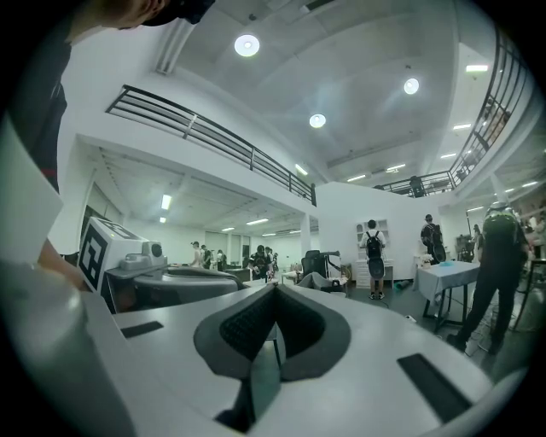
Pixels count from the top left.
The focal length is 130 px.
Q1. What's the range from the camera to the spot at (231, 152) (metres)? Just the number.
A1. 2.985

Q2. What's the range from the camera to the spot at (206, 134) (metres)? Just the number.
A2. 2.349

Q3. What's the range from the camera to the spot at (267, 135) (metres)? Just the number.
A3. 4.414

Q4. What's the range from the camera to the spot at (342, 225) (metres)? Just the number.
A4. 4.419

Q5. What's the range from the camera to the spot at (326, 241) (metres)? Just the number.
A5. 4.738

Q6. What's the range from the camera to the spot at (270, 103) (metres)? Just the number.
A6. 3.856

